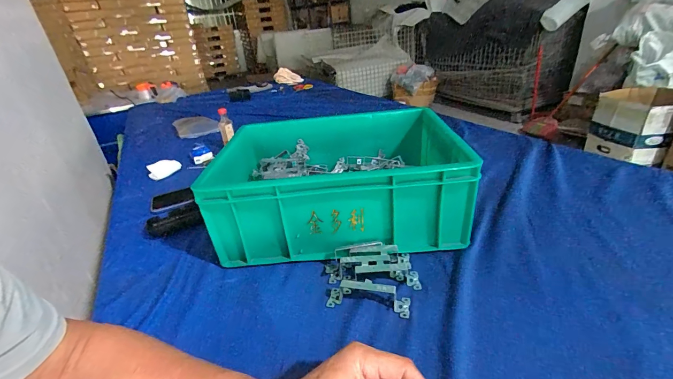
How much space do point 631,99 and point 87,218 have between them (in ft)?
9.124

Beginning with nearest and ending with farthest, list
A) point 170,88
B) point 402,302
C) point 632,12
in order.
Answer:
1. point 402,302
2. point 170,88
3. point 632,12

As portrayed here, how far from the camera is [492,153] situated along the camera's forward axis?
77.0 centimetres

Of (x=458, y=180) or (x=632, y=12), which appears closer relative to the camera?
(x=458, y=180)

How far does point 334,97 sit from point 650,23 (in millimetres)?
2102

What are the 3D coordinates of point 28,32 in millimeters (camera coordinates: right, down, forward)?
(-1068, -542, 1110)

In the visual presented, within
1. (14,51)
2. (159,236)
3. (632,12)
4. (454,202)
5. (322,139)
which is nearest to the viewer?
(454,202)

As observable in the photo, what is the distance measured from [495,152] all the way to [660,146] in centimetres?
150.9

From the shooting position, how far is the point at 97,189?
127.8 centimetres

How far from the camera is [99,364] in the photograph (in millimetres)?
298

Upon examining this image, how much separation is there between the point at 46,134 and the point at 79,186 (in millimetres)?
203

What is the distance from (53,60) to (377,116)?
136.5 cm

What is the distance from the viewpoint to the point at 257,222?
0.472m

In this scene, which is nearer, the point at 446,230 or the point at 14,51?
the point at 446,230

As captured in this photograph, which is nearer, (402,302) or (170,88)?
(402,302)

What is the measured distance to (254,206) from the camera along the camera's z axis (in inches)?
17.89

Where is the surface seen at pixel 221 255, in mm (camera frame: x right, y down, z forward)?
(-179, 103, 501)

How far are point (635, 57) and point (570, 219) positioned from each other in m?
2.061

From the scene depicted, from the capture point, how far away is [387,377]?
0.872 feet

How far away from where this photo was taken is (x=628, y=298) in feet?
1.275

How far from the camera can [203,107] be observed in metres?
1.598

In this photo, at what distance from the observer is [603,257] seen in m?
0.451

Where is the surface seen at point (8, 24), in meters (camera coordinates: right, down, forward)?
(-1.039, -0.522, 1.015)
